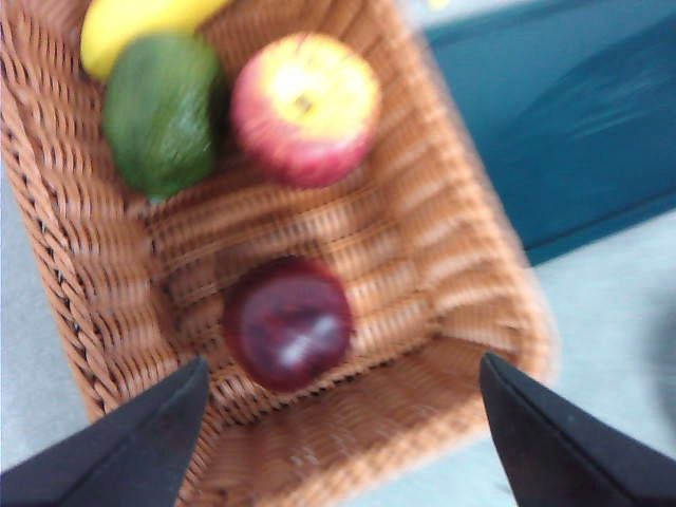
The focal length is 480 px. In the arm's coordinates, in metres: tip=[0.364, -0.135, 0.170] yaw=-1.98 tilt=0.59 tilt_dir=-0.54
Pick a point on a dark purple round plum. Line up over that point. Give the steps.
Dark purple round plum: pixel (288, 322)
Where the gripper would land: (332, 368)
Offset right in the picture ≈ -0.018 m
Offset up in the picture ≈ 0.018 m
Picture right, in the arm's axes = (cos(yaw), sin(yaw)) = (cos(-1.98), sin(-1.98)) = (-0.398, -0.917)
Picture up, in the arm's axes = (-sin(yaw), cos(yaw)) = (0.917, -0.398)
Move = offset right × picture right + offset up × picture up = -0.018 × (-0.398, -0.917) + 0.018 × (0.917, -0.398) = (0.024, 0.009) m
New position = tip + move = (0.364, -0.135) + (0.024, 0.009) = (0.388, -0.126) m
Length of the move = √(0.024² + 0.009²) = 0.026 m
Already lined up (within 0.02 m)? 0.026 ≥ 0.02, so no
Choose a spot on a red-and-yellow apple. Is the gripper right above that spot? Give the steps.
Red-and-yellow apple: pixel (304, 105)
Where the gripper would land: (332, 368)
Offset right in the picture ≈ -0.013 m
Offset up in the picture ≈ 0.112 m
Picture right, in the arm's axes = (cos(yaw), sin(yaw)) = (cos(-1.98), sin(-1.98)) = (-0.398, -0.917)
Picture up, in the arm's axes = (-sin(yaw), cos(yaw)) = (0.917, -0.398)
Move = offset right × picture right + offset up × picture up = -0.013 × (-0.398, -0.917) + 0.112 × (0.917, -0.398) = (0.108, -0.033) m
New position = tip + move = (0.364, -0.135) + (0.108, -0.033) = (0.472, -0.168) m
Length of the move = √(0.108² + (-0.033)²) = 0.113 m
Lined up (within 0.02 m)? 0.113 ≥ 0.02, so no
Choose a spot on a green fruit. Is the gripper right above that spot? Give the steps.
Green fruit: pixel (162, 111)
Where the gripper would land: (332, 368)
Offset right in the picture ≈ -0.076 m
Offset up in the picture ≈ 0.112 m
Picture right, in the arm's axes = (cos(yaw), sin(yaw)) = (cos(-1.98), sin(-1.98)) = (-0.398, -0.917)
Picture up, in the arm's axes = (-sin(yaw), cos(yaw)) = (0.917, -0.398)
Move = offset right × picture right + offset up × picture up = -0.076 × (-0.398, -0.917) + 0.112 × (0.917, -0.398) = (0.133, 0.025) m
New position = tip + move = (0.364, -0.135) + (0.133, 0.025) = (0.497, -0.110) m
Length of the move = √(0.133² + 0.025²) = 0.135 m
Lined up (within 0.02 m)? 0.135 ≥ 0.02, so no
